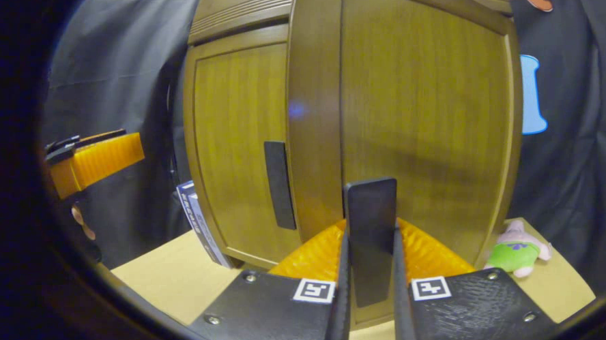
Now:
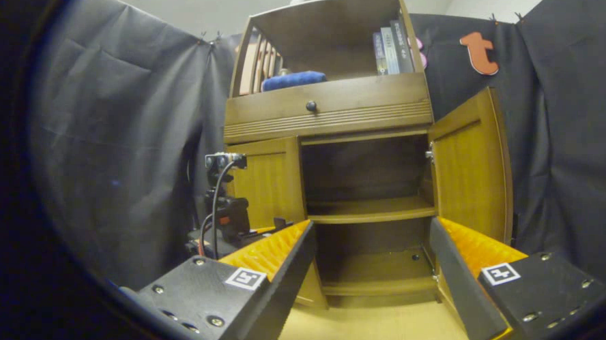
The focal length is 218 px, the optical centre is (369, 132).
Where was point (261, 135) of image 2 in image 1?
[235, 24]
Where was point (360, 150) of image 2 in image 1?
hidden
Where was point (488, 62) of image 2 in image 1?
out of view
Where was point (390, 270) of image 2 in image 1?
hidden
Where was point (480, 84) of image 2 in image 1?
[533, 17]
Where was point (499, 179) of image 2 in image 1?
moved
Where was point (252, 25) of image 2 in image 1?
out of view
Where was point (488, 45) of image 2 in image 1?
out of view
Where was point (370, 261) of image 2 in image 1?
hidden
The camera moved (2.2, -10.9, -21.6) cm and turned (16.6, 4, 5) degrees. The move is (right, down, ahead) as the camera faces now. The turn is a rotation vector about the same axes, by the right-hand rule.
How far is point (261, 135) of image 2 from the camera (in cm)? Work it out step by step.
In image 1: (235, 24)
Lens distortion: too large to triangulate
Estimated depth ≈ 51.3 cm
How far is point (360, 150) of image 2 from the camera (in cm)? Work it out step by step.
In image 1: hidden, so can't triangulate
Estimated depth ≈ 88.4 cm
